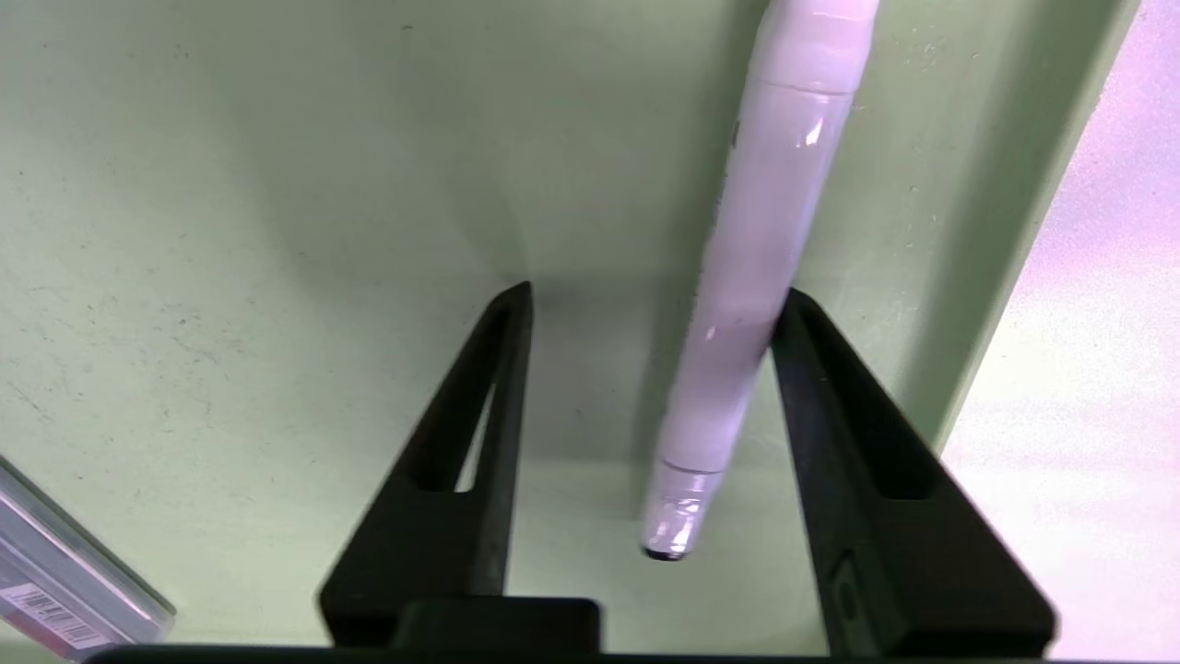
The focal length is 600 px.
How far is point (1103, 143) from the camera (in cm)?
10.3
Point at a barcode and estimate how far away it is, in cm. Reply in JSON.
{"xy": [67, 623], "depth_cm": 18.5}
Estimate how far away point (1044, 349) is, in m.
0.127
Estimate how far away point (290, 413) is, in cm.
14.8
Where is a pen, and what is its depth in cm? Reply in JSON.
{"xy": [813, 40], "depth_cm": 8.6}
